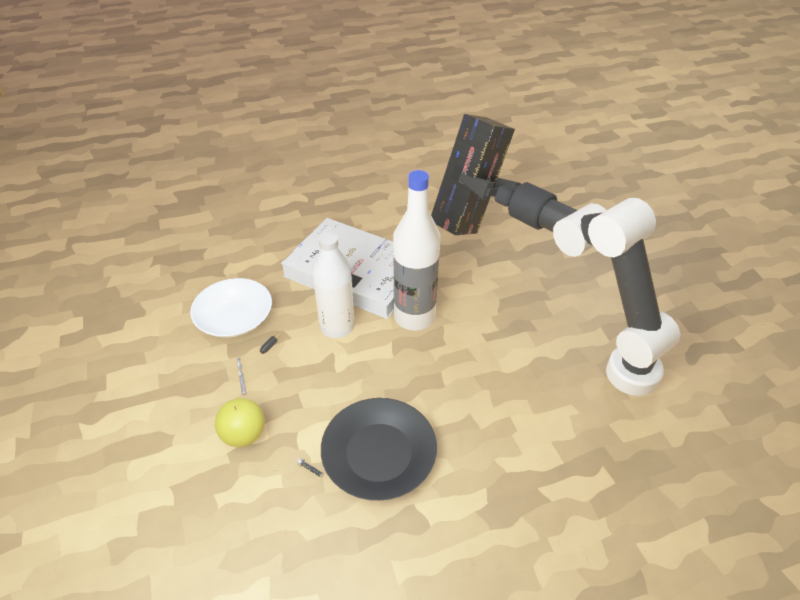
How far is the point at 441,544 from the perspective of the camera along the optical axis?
83.7 centimetres

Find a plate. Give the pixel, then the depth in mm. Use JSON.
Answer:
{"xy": [378, 449], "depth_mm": 933}

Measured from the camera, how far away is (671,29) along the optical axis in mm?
2018

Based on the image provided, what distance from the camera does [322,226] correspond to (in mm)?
1253

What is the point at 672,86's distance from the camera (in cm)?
174.6

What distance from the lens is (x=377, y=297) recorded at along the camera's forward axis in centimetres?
111.3

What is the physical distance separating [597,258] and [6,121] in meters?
1.51

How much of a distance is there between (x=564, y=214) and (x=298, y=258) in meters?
0.50

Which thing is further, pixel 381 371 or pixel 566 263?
pixel 566 263

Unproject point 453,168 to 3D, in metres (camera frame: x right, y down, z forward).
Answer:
(0.097, -0.238, 1.121)

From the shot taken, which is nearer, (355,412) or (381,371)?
(355,412)

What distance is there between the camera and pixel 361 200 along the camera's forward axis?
1.37m

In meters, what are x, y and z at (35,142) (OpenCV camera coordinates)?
(-0.901, -0.389, 1.534)

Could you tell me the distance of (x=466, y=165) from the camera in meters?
1.10

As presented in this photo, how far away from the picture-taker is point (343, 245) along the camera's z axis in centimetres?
121.2

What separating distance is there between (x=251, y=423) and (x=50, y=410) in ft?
1.14

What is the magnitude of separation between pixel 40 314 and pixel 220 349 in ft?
1.16

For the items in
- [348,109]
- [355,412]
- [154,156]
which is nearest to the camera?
[355,412]
